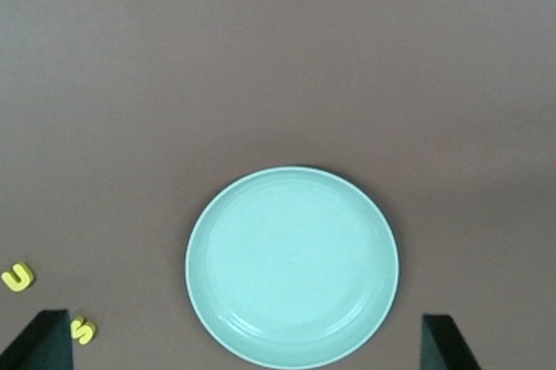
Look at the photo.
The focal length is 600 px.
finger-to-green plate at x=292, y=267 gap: 16.5 in
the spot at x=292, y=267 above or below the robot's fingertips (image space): above
